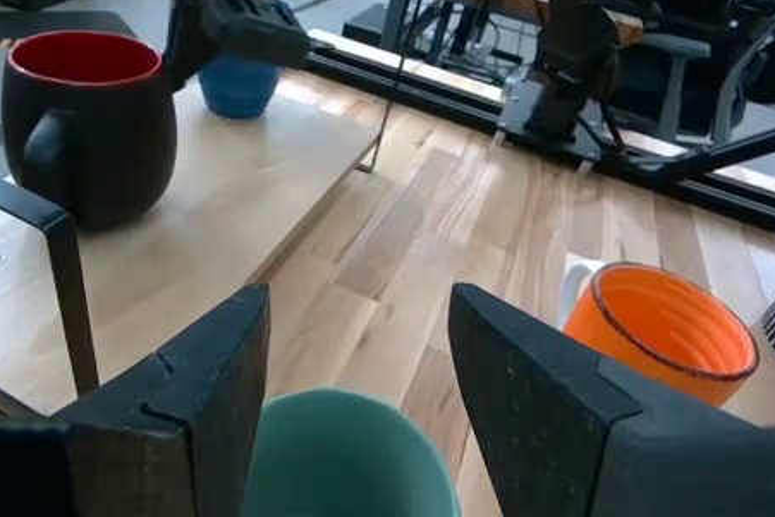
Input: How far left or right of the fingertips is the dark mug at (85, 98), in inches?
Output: For the dark mug at (85, 98): 5.4 in left.
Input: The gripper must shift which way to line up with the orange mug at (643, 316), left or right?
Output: Right.
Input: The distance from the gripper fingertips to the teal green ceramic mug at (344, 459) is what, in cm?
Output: The gap is 15.6 cm.
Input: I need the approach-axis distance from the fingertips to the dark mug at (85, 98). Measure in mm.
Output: The dark mug at (85, 98) is 208 mm ahead.
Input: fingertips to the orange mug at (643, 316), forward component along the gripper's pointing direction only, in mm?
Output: 202 mm ahead.
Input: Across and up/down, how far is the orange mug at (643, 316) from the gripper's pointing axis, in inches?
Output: In the gripper's frame, pointing the fingers straight at the orange mug at (643, 316) calls for a shift of 7.5 in right and 4.8 in down.
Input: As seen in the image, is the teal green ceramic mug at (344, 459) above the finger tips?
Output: No.
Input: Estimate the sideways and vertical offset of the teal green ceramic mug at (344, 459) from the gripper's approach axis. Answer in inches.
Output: Move the gripper 0.1 in right and 5.0 in down.
